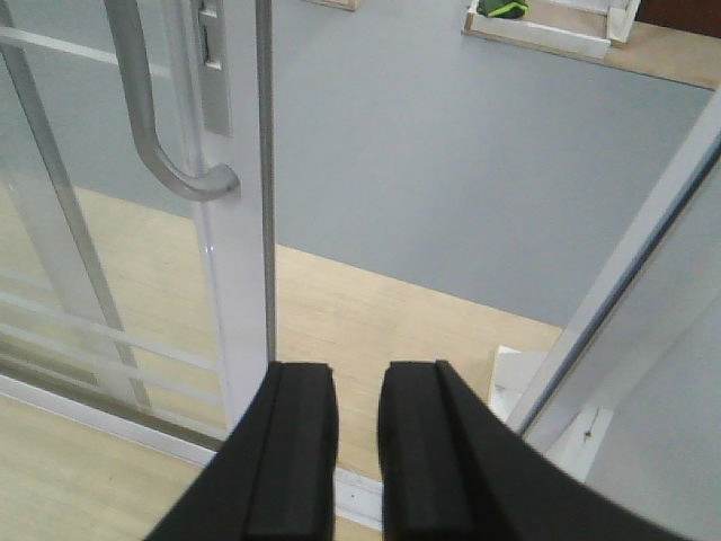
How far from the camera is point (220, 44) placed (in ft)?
1.411

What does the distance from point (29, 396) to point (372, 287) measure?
0.774m

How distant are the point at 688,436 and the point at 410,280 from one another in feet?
3.055

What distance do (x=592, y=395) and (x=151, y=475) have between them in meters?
0.835

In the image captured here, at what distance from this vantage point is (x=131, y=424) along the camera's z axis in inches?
41.10

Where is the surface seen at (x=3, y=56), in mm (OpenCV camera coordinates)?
(-334, -186, 527)

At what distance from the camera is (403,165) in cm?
182.0

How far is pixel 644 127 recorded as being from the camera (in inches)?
84.22

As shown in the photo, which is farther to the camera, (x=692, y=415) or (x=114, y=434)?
(x=114, y=434)

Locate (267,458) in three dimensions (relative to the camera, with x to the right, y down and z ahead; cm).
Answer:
(-1.4, 3.0, 8.4)

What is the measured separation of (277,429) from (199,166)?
471 millimetres

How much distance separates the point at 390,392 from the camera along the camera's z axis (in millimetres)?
102

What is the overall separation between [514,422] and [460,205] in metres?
1.049

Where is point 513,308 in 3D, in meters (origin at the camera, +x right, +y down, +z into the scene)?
(0.392, 0.139, 1.439)

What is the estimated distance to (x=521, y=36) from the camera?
2.541m

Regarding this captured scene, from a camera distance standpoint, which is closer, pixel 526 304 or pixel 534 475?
pixel 534 475

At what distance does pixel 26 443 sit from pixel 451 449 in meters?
1.226

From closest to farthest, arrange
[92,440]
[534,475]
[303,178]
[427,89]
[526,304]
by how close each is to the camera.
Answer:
[534,475], [92,440], [526,304], [303,178], [427,89]

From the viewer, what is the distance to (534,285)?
1.503 m

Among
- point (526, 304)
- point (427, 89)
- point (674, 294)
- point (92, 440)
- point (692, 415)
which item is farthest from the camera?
point (427, 89)

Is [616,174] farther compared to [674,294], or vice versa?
[616,174]

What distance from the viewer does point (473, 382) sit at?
1.274m

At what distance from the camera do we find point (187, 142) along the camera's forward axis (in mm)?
512
